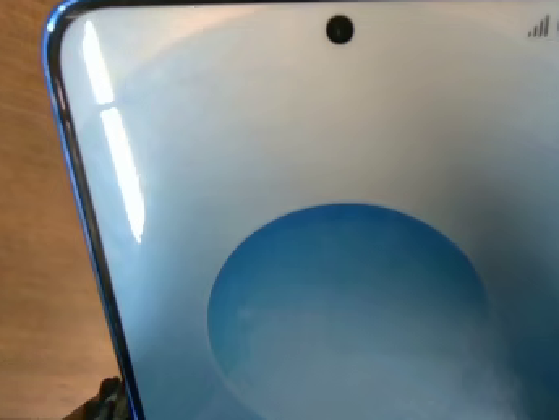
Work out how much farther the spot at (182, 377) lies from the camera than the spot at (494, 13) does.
approximately 26 millimeters
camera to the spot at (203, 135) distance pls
approximately 72 millimeters
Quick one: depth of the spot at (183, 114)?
approximately 71 millimeters
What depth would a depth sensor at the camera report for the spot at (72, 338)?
approximately 309 millimeters
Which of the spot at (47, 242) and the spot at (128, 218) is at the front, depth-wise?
the spot at (128, 218)
